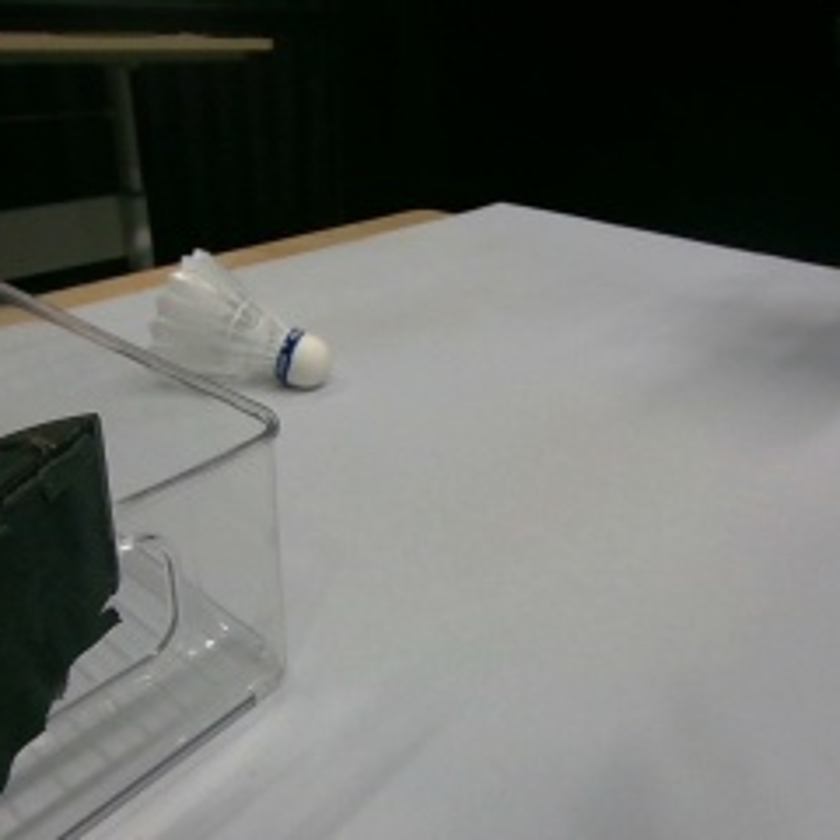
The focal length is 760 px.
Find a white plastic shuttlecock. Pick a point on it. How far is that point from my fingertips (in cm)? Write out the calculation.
Where the fingertips would meet: pixel (482, 464), depth ≈ 11.2 cm
White plastic shuttlecock: pixel (215, 330), depth ≈ 34.9 cm
Ahead = object depth - fingertip depth = 34.9 - 11.2 = 23.7 cm
Right of the fingertips ≈ -10.0 cm
Down from the fingertips ≈ -4.7 cm
Total distance = sqrt(ahead^2 + right^2 + down^2) = sqrt(23.7^2 + (-10.0)^2 + (-4.7)^2) = 26.1 cm
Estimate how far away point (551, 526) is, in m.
0.27
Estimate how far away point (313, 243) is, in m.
0.66
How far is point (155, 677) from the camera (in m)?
0.16
